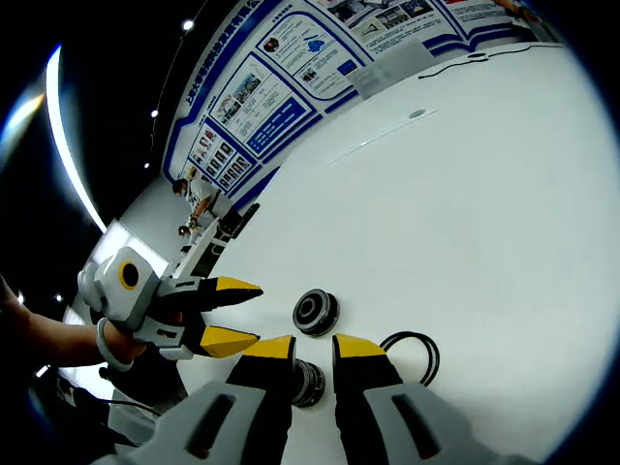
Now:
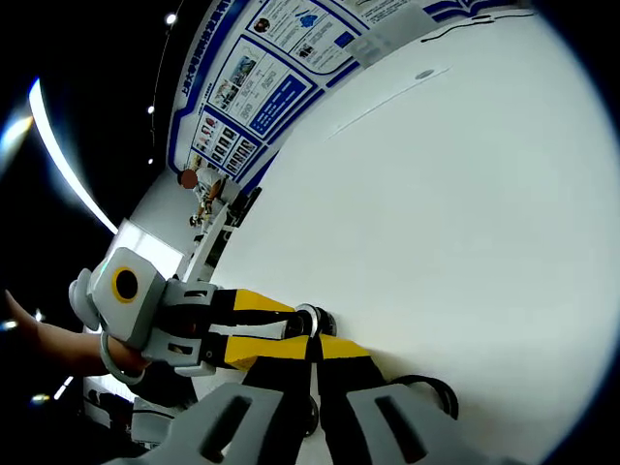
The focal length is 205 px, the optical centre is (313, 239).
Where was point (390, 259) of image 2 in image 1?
[377, 254]
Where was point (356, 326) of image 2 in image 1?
[351, 302]
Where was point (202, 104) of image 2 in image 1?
[204, 115]
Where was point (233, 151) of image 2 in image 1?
[228, 167]
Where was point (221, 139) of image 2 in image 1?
[217, 153]
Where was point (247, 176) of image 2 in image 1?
[239, 193]
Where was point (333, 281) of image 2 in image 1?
[332, 273]
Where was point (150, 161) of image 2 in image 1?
[146, 165]
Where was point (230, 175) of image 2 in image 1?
[222, 190]
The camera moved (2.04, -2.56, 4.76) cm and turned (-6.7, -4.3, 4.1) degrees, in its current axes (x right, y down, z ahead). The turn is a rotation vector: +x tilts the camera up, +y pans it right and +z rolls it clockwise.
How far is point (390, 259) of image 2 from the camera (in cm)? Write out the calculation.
In image 1: (377, 254)
Lens distortion: small
Corrected for the turn = (377, 254) rotated by (6.7, 4.3, -4.1) degrees = (394, 225)
Shift in y = 225 - 259 = -34 px
Pixels from centre = 225 - 239 = -14 px
Depth = (focal length * move down - pixels from centre * move ahead) / shift = (205 * (-2.56) - (-14) * 4.76) / (-34) = (-524.8 - (-66.64)) / (-34) = -458.16 / (-34) = 13.5 cm
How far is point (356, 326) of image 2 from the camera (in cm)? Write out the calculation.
In image 1: (351, 302)
Lens distortion: too large to triangulate
Estimated depth ~ 12.4 cm
